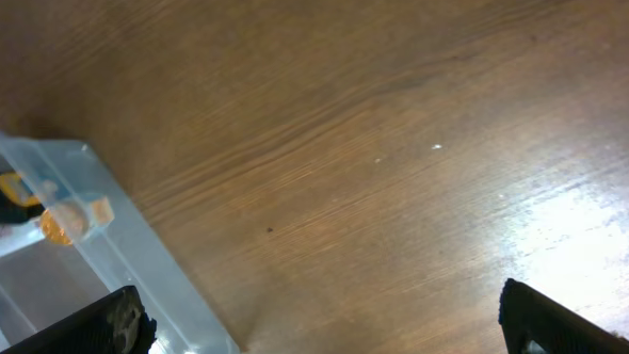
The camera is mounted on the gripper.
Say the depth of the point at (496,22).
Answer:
0.307 meters.
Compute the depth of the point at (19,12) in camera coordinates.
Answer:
0.335 meters.
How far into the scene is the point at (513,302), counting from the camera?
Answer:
0.089 meters.
